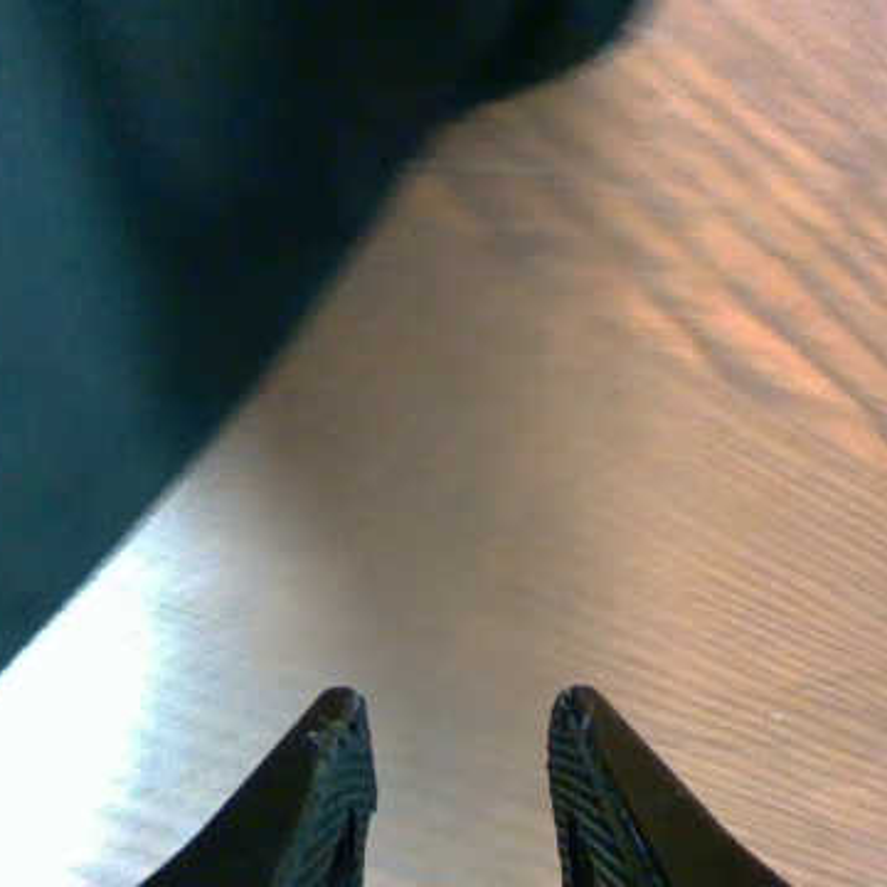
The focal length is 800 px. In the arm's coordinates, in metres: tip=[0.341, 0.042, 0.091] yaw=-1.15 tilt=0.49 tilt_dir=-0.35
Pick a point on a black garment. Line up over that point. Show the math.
Black garment: pixel (25, 198)
Going straight down, the gripper lands at: (306, 542)
Error right in the image ≈ -0.054 m
Error up in the image ≈ 0.072 m
Image right, in the arm's axes = (cos(yaw), sin(yaw)) = (cos(-1.15), sin(-1.15)) = (0.408, -0.913)
Image up, in the arm's axes = (-sin(yaw), cos(yaw)) = (0.913, 0.408)
Move = error right * image right + error up * image up = -0.054 * (0.408, -0.913) + 0.072 * (0.913, 0.408) = (0.044, 0.079) m
New position = tip + move = (0.341, 0.042) + (0.044, 0.079) = (0.385, 0.121) m
Length of the move = sqrt(0.044^2 + 0.079^2) = 0.090 m
Lined up before moving (within 0.02 m)? 0.090 >= 0.02, so no
